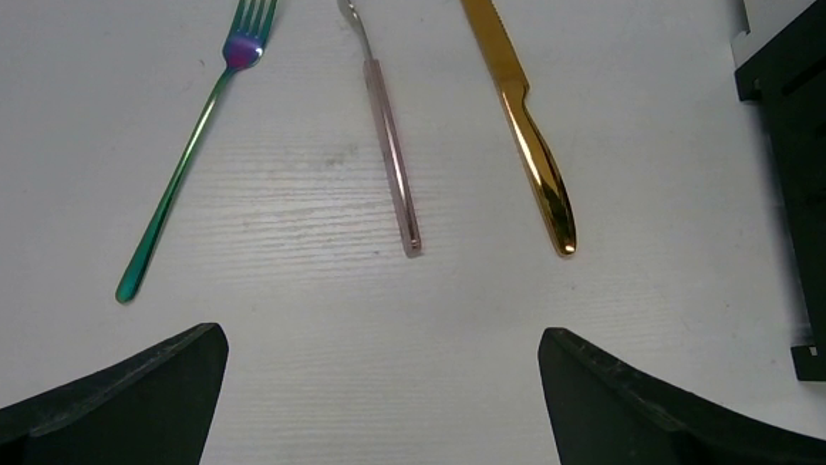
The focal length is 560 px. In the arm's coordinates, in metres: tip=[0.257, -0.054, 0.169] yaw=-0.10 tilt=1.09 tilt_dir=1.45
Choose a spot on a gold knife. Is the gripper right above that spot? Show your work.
Gold knife: at (501, 59)
Going straight down, the gripper lands at: (382, 366)
Gap right in the image ≈ 0.069 m
Gap up in the image ≈ 0.181 m
Image right, in the arm's axes = (cos(yaw), sin(yaw)) = (cos(-0.10), sin(-0.10)) = (0.995, -0.100)
Image up, in the arm's axes = (-sin(yaw), cos(yaw)) = (0.100, 0.995)
Move = gap right * image right + gap up * image up = 0.069 * (0.995, -0.100) + 0.181 * (0.100, 0.995) = (0.087, 0.173) m
Goal = tip + move = (0.257, -0.054) + (0.087, 0.173) = (0.344, 0.119) m
Length of the move = sqrt(0.087^2 + 0.173^2) = 0.194 m
Lined up (within 0.02 m)? 0.194 >= 0.02, so no
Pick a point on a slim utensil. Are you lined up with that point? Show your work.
Slim utensil: at (381, 105)
Going straight down, the gripper lands at: (382, 366)
Gap right in the image ≈ -0.002 m
Gap up in the image ≈ 0.150 m
Image right, in the arm's axes = (cos(yaw), sin(yaw)) = (cos(-0.10), sin(-0.10)) = (0.995, -0.100)
Image up, in the arm's axes = (-sin(yaw), cos(yaw)) = (0.100, 0.995)
Move = gap right * image right + gap up * image up = -0.002 * (0.995, -0.100) + 0.150 * (0.100, 0.995) = (0.013, 0.149) m
Goal = tip + move = (0.257, -0.054) + (0.013, 0.149) = (0.270, 0.095) m
Length of the move = sqrt(0.013^2 + 0.149^2) = 0.150 m
Lined up (within 0.02 m)? 0.150 >= 0.02, so no
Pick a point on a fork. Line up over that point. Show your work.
Fork: at (248, 34)
Going straight down, the gripper lands at: (382, 366)
Gap right in the image ≈ -0.082 m
Gap up in the image ≈ 0.196 m
Image right, in the arm's axes = (cos(yaw), sin(yaw)) = (cos(-0.10), sin(-0.10)) = (0.995, -0.100)
Image up, in the arm's axes = (-sin(yaw), cos(yaw)) = (0.100, 0.995)
Move = gap right * image right + gap up * image up = -0.082 * (0.995, -0.100) + 0.196 * (0.100, 0.995) = (-0.062, 0.203) m
Goal = tip + move = (0.257, -0.054) + (-0.062, 0.203) = (0.195, 0.149) m
Length of the move = sqrt((-0.062)^2 + 0.203^2) = 0.212 m
Already lined up (within 0.02 m)? 0.212 >= 0.02, so no
